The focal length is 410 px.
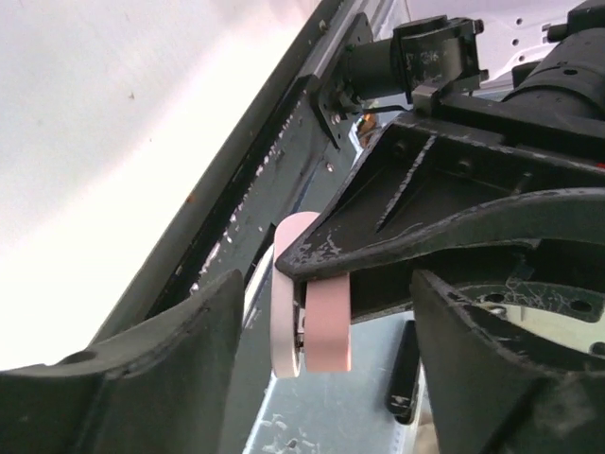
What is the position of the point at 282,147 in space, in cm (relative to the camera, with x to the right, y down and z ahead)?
(-1.8, -7.3, 37.7)

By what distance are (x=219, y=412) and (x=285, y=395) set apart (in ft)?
0.893

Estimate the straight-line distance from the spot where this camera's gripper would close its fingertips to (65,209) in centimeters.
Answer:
15.1

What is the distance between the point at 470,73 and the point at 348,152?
0.157 meters

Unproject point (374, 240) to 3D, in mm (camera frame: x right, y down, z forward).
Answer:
(26, 5, 145)

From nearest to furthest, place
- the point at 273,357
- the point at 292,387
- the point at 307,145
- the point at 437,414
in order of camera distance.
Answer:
the point at 437,414, the point at 273,357, the point at 292,387, the point at 307,145

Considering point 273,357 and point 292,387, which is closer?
point 273,357

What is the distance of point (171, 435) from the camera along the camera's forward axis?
0.082 metres

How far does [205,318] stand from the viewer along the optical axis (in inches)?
4.07

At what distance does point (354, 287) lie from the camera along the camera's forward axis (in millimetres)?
166

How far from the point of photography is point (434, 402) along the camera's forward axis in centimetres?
11.2

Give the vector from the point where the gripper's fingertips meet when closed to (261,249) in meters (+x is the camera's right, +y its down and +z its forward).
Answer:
(-0.043, 0.000, 0.199)

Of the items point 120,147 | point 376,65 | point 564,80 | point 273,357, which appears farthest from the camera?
point 376,65

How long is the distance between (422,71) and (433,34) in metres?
0.035

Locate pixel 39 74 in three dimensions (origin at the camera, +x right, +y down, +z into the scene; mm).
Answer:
(-129, -75, 210)

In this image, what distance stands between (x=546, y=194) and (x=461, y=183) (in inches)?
1.26

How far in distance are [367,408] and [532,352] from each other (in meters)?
0.495

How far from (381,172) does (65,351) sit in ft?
0.601

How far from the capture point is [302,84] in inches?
16.30

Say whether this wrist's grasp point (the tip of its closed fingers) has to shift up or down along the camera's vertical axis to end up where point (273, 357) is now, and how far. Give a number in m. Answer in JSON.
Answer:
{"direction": "down", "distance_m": 0.027}

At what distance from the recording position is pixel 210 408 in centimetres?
10.7

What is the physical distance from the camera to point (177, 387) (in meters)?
0.085

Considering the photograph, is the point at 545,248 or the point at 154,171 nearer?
the point at 545,248

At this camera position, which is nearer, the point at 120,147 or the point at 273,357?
the point at 273,357

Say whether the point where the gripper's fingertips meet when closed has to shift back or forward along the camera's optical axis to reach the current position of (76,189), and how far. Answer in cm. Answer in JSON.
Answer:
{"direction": "forward", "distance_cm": 7.4}

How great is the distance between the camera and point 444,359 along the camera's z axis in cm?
10.2

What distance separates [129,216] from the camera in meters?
0.250
